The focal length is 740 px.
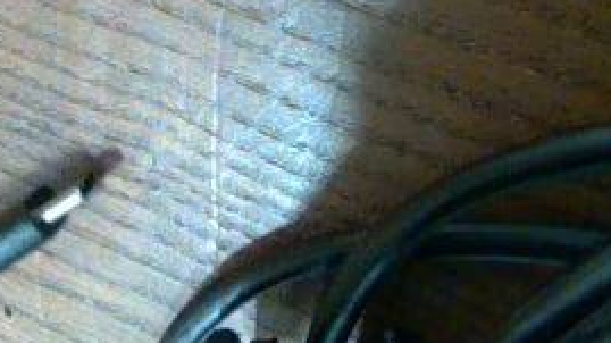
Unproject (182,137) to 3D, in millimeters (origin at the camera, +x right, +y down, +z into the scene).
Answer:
(-16, -5, 96)

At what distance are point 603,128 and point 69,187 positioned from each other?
2.81 inches

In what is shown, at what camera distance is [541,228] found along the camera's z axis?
3.29 inches

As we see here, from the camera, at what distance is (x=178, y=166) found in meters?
0.098

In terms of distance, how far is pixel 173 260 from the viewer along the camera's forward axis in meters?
0.104

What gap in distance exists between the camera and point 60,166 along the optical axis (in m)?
0.105

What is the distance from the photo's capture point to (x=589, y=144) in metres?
0.076

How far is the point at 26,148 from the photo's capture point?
0.106 meters

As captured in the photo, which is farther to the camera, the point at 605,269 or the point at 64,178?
the point at 64,178

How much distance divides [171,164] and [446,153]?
3.6 cm

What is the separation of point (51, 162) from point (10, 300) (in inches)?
1.10

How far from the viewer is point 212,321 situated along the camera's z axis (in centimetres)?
10.4

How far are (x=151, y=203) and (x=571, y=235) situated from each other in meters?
0.054

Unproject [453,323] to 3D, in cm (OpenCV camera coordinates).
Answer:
(1.8, 1.9, 9.3)

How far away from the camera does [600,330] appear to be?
0.241 ft

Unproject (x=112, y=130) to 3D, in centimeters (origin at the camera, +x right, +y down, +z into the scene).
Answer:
(-2.6, -0.6, 9.9)

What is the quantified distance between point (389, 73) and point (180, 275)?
4.3cm

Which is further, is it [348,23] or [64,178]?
[64,178]

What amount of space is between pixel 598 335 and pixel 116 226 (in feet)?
0.212

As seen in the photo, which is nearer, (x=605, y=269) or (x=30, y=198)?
(x=605, y=269)

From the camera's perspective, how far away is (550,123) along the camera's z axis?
0.079m
